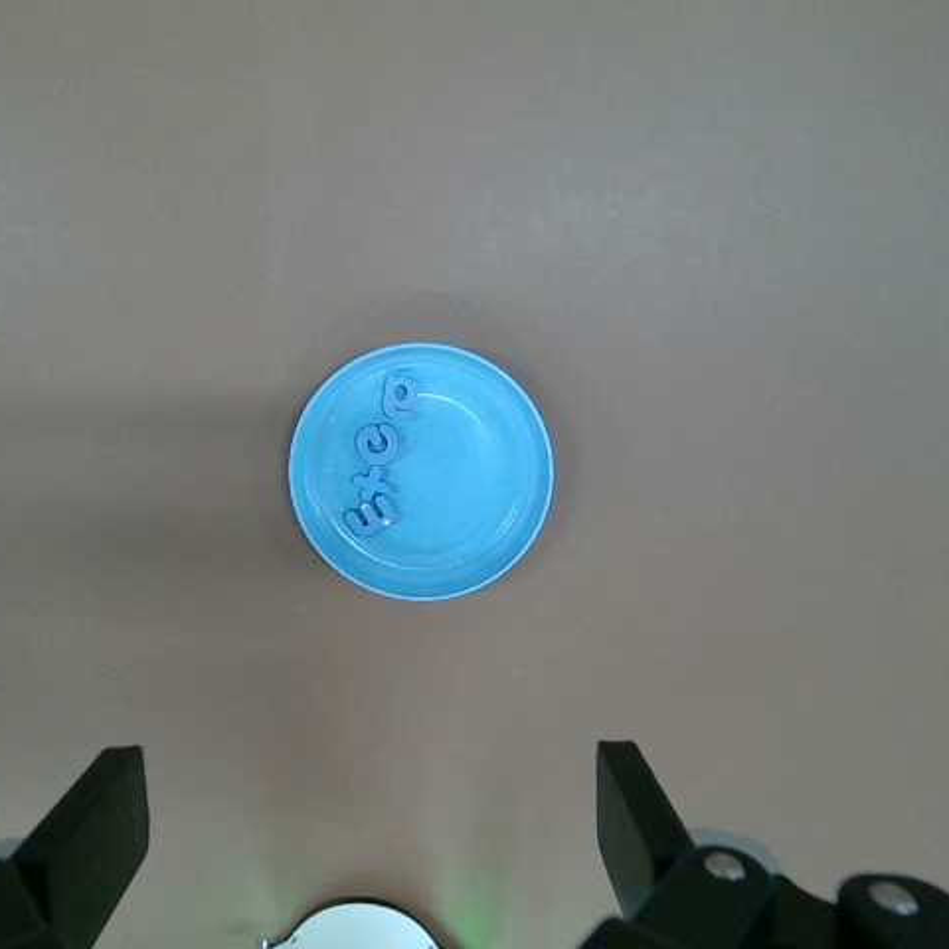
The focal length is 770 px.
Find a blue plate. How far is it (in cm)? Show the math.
Pixel: (420, 453)
Edge pixels: (289, 472), (552, 472)
Span in pixels = 552 - 289 = 263 px
Real span ~ 19.7 cm
Depth = focal length * real span / span in pixels = 770 * 19.7 / 263 = 57.7 cm
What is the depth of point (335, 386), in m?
0.564
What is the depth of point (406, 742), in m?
0.652
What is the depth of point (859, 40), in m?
0.518
